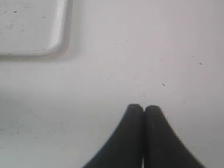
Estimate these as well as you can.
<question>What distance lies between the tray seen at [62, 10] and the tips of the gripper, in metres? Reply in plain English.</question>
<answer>Distance from the claw tips to the tray seen at [62, 10] is estimated at 0.415 m.</answer>
